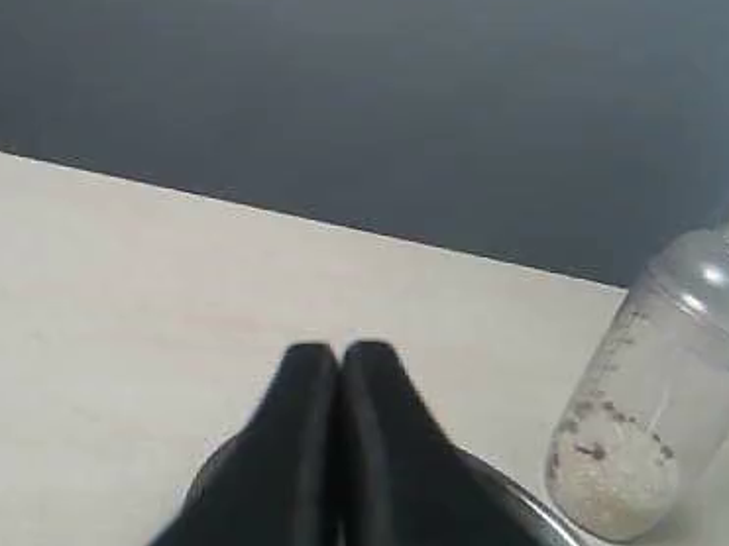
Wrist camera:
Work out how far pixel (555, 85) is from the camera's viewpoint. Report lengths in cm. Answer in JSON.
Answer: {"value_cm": 110.1}
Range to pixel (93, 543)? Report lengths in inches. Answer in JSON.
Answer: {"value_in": 17.9}
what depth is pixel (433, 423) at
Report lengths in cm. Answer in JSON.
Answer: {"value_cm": 9.6}
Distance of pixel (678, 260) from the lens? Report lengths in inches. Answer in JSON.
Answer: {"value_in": 21.6}
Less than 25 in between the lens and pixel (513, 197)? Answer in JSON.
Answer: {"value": false}
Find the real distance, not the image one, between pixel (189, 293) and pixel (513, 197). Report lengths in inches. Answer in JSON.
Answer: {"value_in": 23.9}
